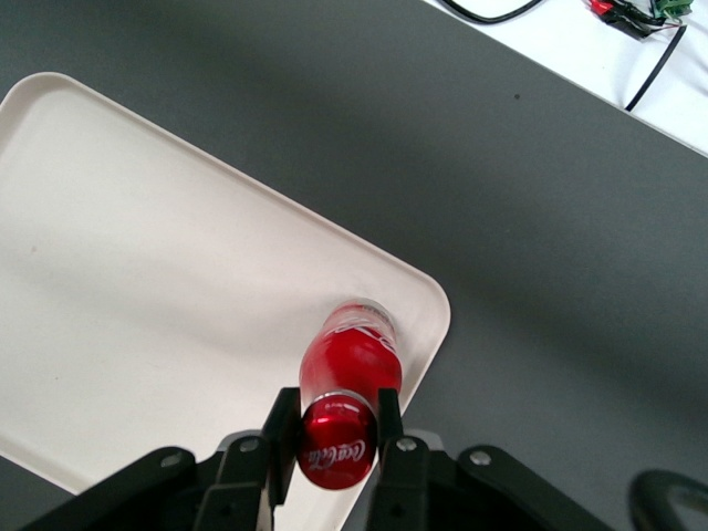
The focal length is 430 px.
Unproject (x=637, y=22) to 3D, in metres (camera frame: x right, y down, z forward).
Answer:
(0.236, -0.206, 0.358)

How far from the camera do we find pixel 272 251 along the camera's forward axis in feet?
1.091

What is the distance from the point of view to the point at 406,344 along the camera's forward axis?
334mm

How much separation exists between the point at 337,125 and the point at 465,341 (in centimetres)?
19.9

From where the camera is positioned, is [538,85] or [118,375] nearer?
[118,375]

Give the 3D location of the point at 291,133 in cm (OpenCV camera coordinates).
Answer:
(-5.4, -10.5, 33.7)

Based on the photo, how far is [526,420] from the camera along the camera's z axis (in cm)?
33.7

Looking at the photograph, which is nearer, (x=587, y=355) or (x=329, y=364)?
(x=329, y=364)

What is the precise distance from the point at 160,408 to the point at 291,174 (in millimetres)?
206

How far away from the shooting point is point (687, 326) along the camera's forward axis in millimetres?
347

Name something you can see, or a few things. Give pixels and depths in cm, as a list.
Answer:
- coke bottle (352,361): 16.9 cm
- pale beige tray (133,254): 32.7 cm

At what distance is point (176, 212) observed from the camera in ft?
1.083

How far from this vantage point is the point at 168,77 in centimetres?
33.4

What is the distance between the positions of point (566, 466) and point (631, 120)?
28.9 centimetres

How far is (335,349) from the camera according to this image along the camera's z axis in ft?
0.576

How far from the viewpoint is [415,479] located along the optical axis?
9.3cm

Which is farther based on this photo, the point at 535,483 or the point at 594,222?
the point at 594,222
